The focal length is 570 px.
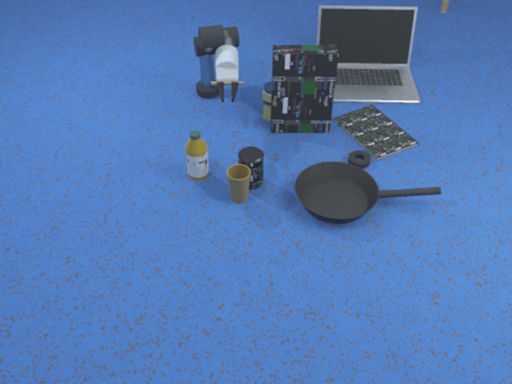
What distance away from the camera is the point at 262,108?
6.302 ft

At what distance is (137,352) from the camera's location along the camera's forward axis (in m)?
1.289

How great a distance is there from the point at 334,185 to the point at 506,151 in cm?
58.6

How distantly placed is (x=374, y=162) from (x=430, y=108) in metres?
0.383

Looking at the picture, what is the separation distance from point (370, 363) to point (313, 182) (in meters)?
0.602

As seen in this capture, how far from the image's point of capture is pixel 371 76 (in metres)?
2.124

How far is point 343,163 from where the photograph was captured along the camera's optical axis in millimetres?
1708

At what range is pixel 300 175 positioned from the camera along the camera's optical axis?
166.9 centimetres

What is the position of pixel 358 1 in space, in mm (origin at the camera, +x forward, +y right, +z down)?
(2621, 465, -870)

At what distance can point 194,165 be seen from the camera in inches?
65.71

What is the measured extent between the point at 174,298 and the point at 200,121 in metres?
0.732

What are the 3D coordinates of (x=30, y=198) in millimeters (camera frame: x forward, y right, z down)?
(1651, -650, 20)

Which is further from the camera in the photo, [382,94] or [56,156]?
[382,94]

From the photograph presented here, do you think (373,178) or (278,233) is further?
(373,178)

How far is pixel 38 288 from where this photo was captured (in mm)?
1417

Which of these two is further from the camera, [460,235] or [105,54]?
[105,54]

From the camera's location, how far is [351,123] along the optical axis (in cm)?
191.0
